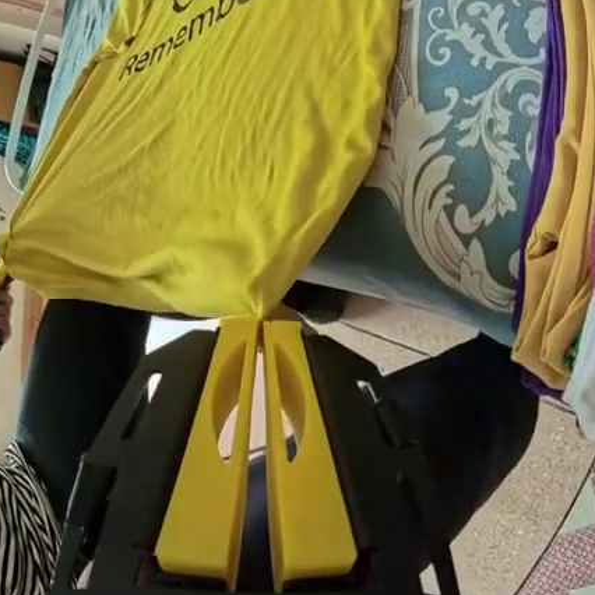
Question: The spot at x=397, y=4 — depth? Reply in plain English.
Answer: 26.0 cm.

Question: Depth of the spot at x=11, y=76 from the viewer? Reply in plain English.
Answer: Around 200.1 cm.

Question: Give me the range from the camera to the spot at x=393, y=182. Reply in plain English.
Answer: Around 25.8 cm.

